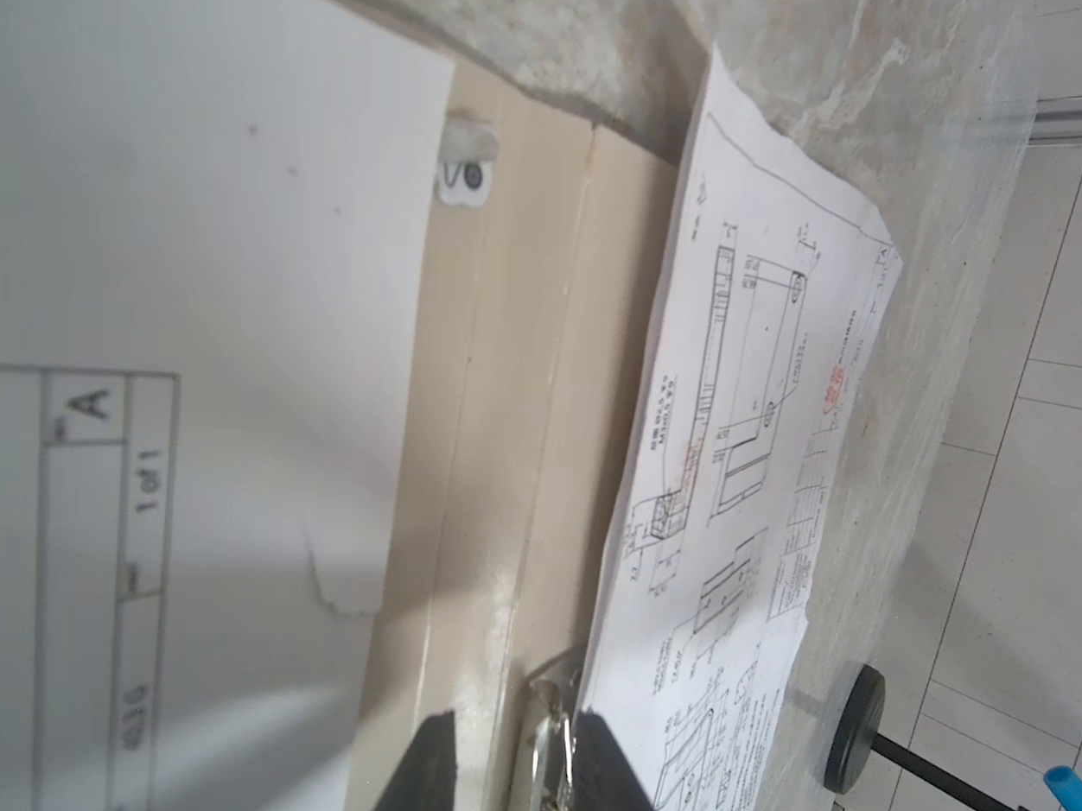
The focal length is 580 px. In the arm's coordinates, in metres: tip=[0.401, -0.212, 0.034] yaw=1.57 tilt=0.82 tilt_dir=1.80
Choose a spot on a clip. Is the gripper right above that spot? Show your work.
Clip: at (550, 756)
Where the gripper would land: (435, 675)
Offset right in the image: about 0.027 m
Offset up in the image: about -0.035 m
Image right, in the arm's axes = (cos(yaw), sin(yaw)) = (cos(1.57), sin(1.57)) = (0.001, 1.000)
Image up, in the arm's axes = (-sin(yaw), cos(yaw)) = (-1.000, 0.001)
Move = offset right * image right + offset up * image up = 0.027 * (0.001, 1.000) + (-0.035) * (-1.000, 0.001) = (0.035, 0.027) m
Goal = tip + move = (0.401, -0.212) + (0.035, 0.027) = (0.436, -0.185) m
Length of the move = sqrt(0.035^2 + 0.027^2) = 0.044 m
Lined up (within 0.02 m)? 0.044 >= 0.02, so no
